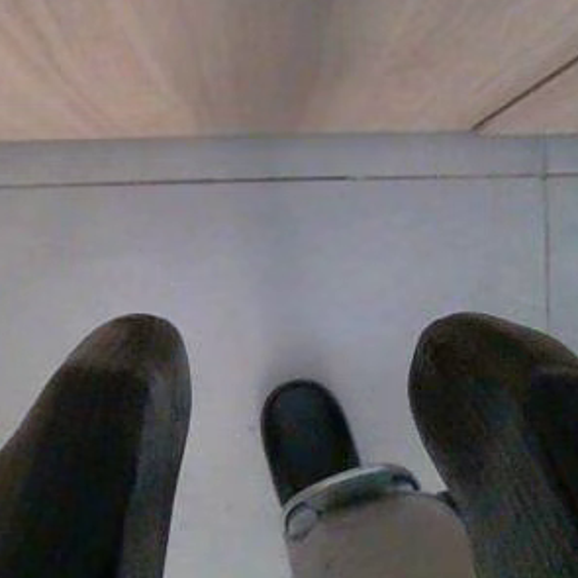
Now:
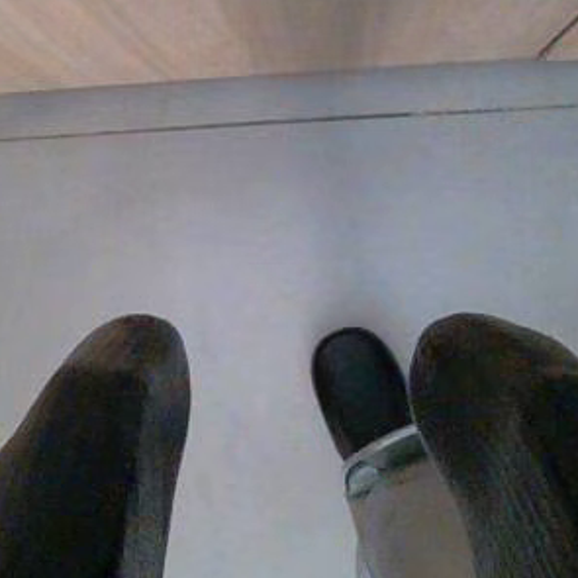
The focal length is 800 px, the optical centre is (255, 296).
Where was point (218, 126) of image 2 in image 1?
[158, 183]
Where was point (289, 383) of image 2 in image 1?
[233, 439]
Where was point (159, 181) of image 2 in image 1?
[97, 236]
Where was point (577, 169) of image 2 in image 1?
[506, 236]
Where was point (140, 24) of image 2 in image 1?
[88, 91]
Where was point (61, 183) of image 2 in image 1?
out of view
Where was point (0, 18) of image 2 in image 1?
out of view
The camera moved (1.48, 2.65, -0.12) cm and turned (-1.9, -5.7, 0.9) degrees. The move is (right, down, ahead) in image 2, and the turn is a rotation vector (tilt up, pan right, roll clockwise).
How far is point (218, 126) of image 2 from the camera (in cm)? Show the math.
Same point in image 1: (158, 183)
Lens distortion: small
Without the rotation = (158, 183) rotated by (1.9, 5.7, -0.9) degrees = (236, 158)
Parallax in y = 158 − 126 = 32 px
Pixels from centre = 158 − 296 = -138 px
Depth = (focal length × move down − pixels from centre × move ahead) / parallax = (800 × 2.65 − (-138) × (-0.12)) / 32 = (2120 − 16.56) / 32 = 2103.44 / 32 = 65.7 cm
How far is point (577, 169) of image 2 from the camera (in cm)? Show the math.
Same point in image 1: (506, 236)
Lens distortion: small
Without the rotation = (506, 236) rotated by (1.9, 5.7, -0.9) degrees = (596, 202)
Parallax in y = 202 − 169 = 33 px
Pixels from centre = 202 − 296 = -94 px
Depth = (focal length × move down − pixels from centre × move ahead) / parallax = (800 × 2.65 − (-94) × (-0.12)) / 33 = (2120 − 11.28) / 33 = 2108.72 / 33 = 63.9 cm
